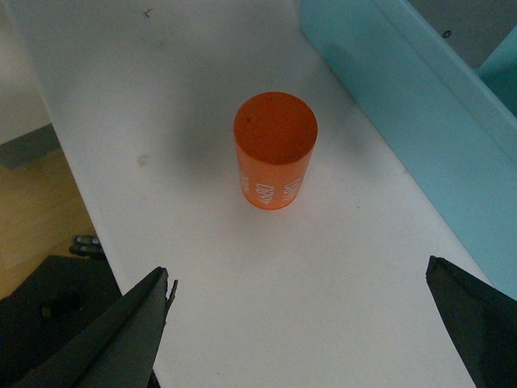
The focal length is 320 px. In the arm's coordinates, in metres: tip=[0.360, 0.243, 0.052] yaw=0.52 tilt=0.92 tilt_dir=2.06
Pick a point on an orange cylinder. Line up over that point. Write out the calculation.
Orange cylinder: at (275, 125)
Spot straight below the gripper: (259, 304)
Offset right in the image ≈ 0.002 m
Offset up in the image ≈ 0.084 m
Image right, in the arm's axes = (cos(yaw), sin(yaw)) = (cos(0.52), sin(0.52)) = (0.868, 0.497)
Image up, in the arm's axes = (-sin(yaw), cos(yaw)) = (-0.497, 0.868)
Move = offset right · image right + offset up · image up = 0.002 · (0.868, 0.497) + 0.084 · (-0.497, 0.868) = (-0.040, 0.074) m
Goal = tip + move = (0.360, 0.243) + (-0.040, 0.074) = (0.320, 0.317) m
Distance to move = √((-0.040)² + 0.074²) = 0.084 m
Lined up to begin with (within 0.02 m)? 0.084 ≥ 0.02, so no
